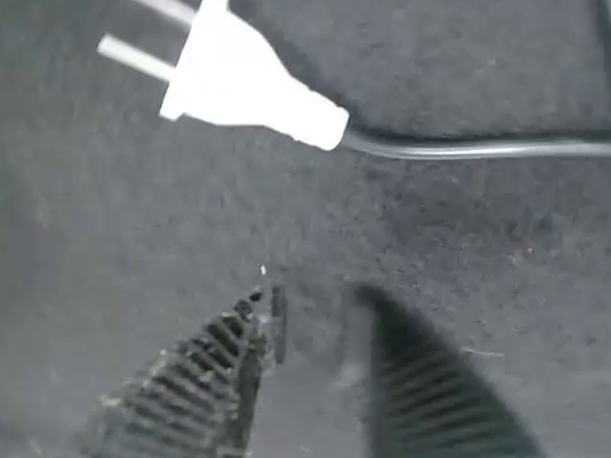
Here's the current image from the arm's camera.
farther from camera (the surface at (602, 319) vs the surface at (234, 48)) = surface at (602, 319)
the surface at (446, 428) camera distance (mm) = 88
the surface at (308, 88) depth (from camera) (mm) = 134
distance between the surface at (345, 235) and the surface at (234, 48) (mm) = 59
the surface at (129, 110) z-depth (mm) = 145
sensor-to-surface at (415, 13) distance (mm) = 120
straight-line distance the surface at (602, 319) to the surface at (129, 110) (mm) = 145
